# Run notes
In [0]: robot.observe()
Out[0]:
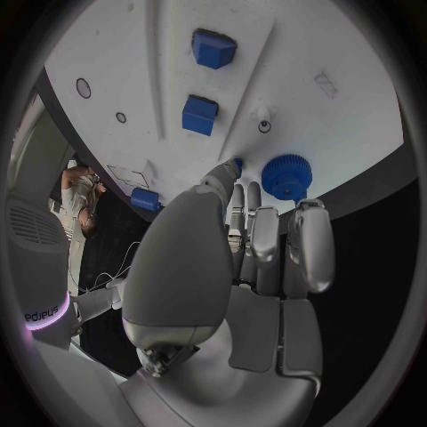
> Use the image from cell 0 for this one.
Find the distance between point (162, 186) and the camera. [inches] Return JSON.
{"value_in": 8.2}
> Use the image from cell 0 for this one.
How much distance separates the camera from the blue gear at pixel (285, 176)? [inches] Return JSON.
{"value_in": 4.0}
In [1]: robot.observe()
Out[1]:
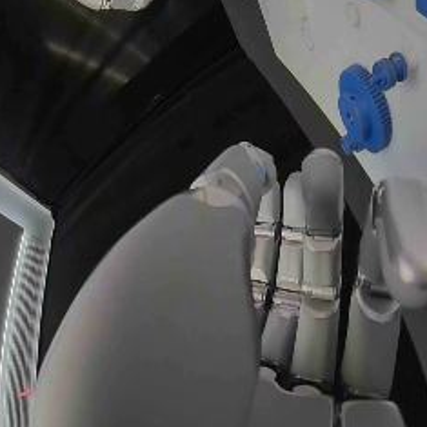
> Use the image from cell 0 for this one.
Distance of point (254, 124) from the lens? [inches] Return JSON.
{"value_in": 3.2}
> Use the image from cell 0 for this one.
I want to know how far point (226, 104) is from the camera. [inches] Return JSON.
{"value_in": 2.7}
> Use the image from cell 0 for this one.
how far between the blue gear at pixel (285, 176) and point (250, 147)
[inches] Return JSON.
{"value_in": 1.6}
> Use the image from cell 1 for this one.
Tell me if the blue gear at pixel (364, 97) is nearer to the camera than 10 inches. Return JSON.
{"value": true}
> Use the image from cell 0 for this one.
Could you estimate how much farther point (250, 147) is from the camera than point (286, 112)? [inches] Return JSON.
{"value_in": 1.5}
